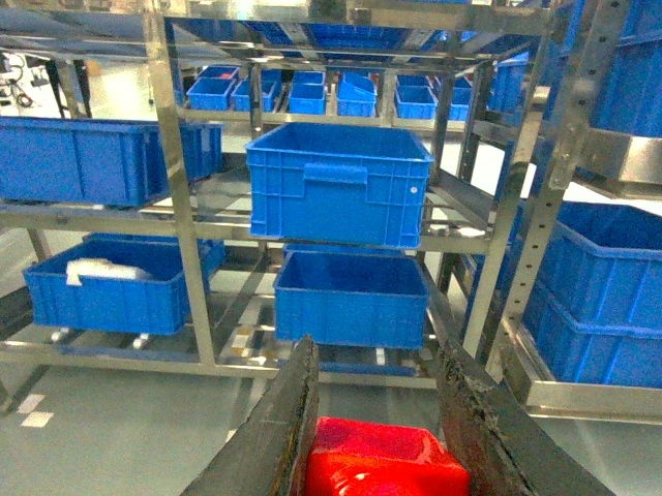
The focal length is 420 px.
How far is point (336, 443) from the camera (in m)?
0.084
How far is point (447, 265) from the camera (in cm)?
163.4
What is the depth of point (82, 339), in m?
1.236
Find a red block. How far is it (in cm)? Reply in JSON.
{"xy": [359, 459], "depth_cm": 7.7}
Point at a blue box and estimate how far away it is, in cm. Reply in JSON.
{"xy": [316, 173], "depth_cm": 68.9}
